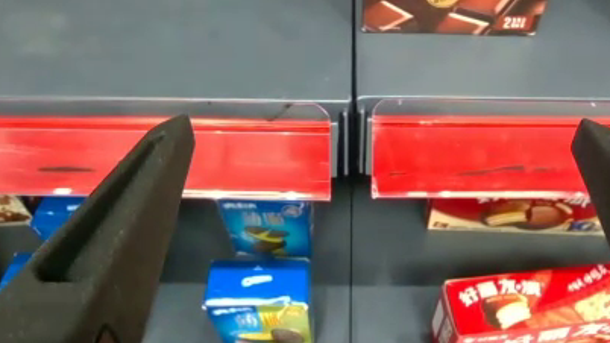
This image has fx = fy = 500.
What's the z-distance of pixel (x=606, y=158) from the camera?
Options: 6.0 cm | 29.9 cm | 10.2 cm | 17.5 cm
10.2 cm
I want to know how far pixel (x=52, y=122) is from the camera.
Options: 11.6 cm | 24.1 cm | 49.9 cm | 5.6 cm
24.1 cm
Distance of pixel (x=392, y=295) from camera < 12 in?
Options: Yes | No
No
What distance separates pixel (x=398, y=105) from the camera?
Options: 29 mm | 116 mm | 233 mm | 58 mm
233 mm
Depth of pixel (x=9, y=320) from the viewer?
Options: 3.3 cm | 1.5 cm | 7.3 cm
7.3 cm
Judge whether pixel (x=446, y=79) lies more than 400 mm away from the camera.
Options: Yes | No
No
